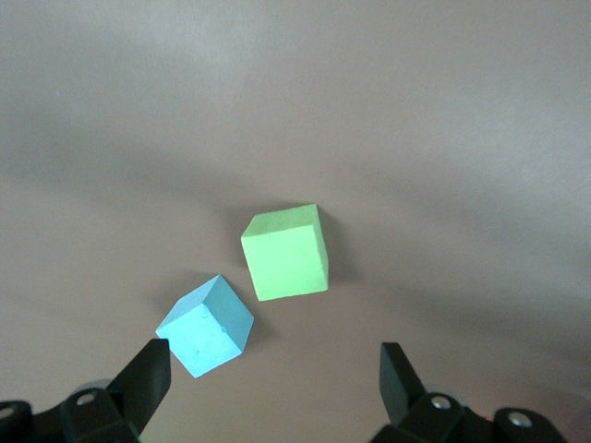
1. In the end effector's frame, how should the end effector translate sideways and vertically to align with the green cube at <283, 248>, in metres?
0.002 m left, 0.032 m up.
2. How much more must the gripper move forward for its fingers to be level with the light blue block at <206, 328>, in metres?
Approximately 0.156 m.
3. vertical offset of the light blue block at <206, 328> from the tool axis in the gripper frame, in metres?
0.045 m down.
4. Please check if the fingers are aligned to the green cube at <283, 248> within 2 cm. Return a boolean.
False
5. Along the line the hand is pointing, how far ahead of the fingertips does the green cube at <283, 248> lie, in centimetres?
Approximately 13.1 cm.
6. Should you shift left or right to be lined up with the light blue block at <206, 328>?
Left.
